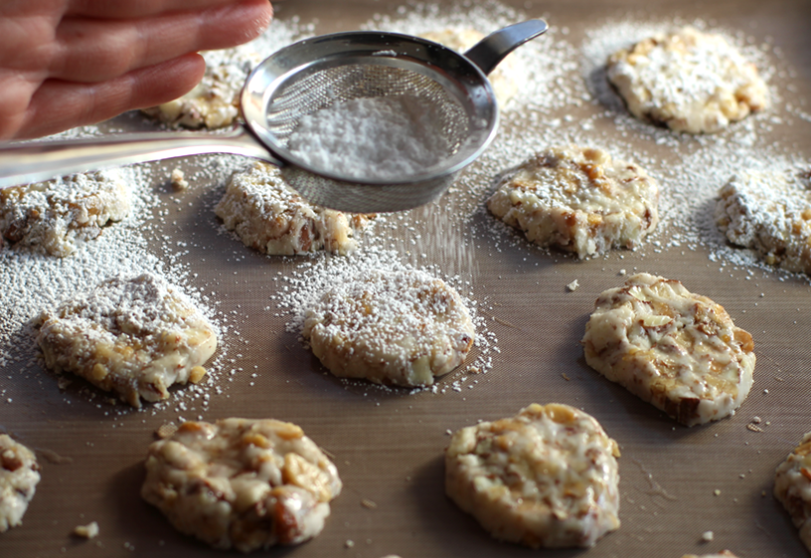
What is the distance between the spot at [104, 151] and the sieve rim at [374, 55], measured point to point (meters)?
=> 0.09 m
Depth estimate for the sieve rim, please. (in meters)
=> 0.32 m
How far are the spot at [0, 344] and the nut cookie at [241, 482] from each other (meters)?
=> 0.09 m
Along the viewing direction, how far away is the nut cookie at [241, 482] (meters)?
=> 0.27 m
